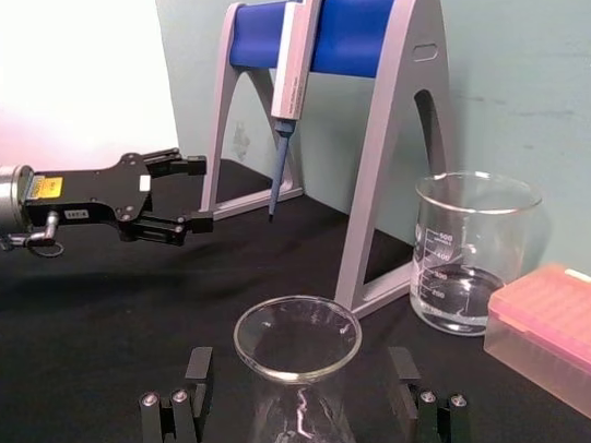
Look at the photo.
Operator: What is the depth value of pixel (146, 83), in centimeters? Use a full sentence.
Robot: Pixel (146, 83) is at a depth of 100.4cm.
Operator: In this picture, how far from the camera is pixel (264, 96), in centimeters? Use a full sentence.
Robot: The camera is separated from pixel (264, 96) by 59.3cm.
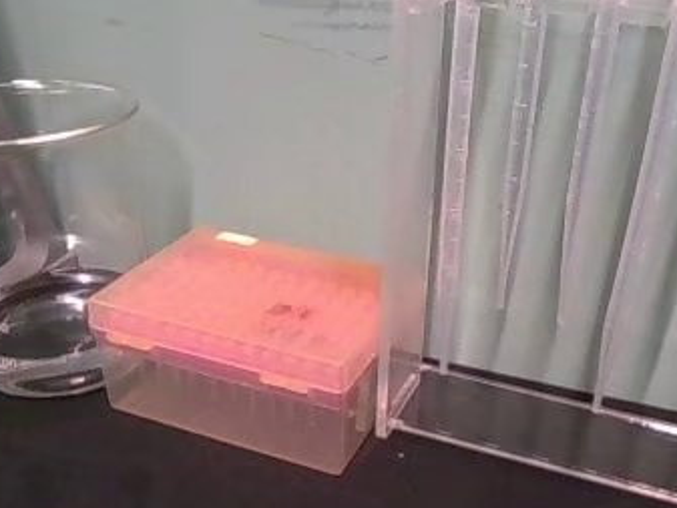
Operator: What is the depth value of pixel (601, 502), in centimeters? Use a full sentence.
Robot: Pixel (601, 502) is at a depth of 29.2cm.
Operator: In this picture, how far from the camera is pixel (487, 115), in centimeters? Use a full sentence.
Robot: The camera is separated from pixel (487, 115) by 32.2cm.
